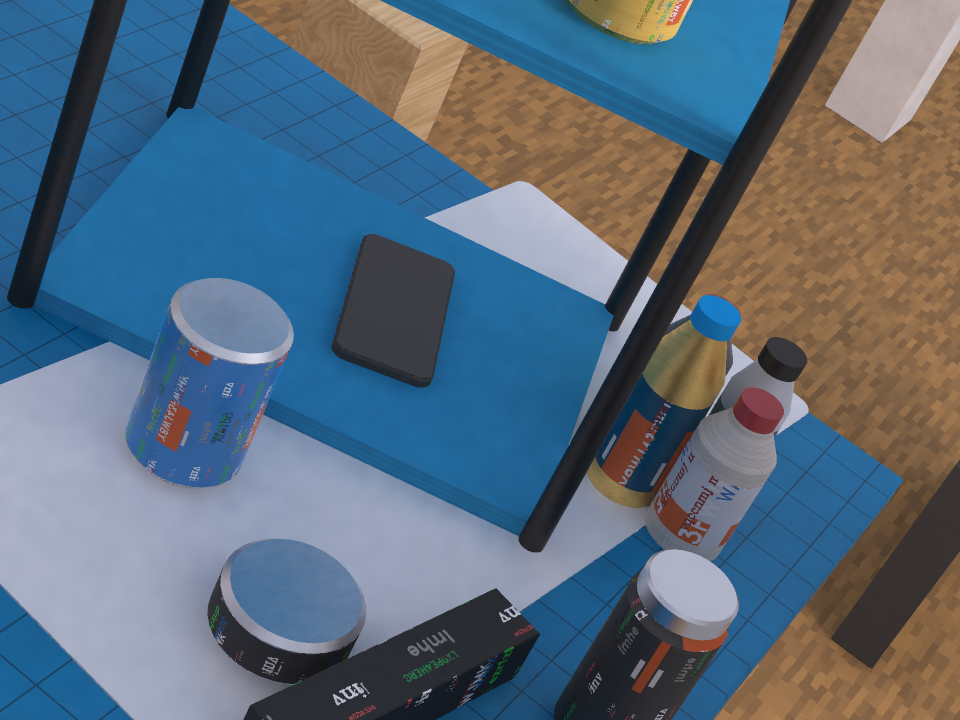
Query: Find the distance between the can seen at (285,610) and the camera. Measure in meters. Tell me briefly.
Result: Roughly 1.05m.
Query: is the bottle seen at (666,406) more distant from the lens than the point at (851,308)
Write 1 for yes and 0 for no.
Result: 0
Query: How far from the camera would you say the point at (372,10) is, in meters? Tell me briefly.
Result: Roughly 2.50m.
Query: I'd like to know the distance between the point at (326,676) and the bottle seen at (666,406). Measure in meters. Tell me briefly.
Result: Around 0.33m.
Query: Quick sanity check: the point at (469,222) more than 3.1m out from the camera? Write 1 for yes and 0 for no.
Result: 0
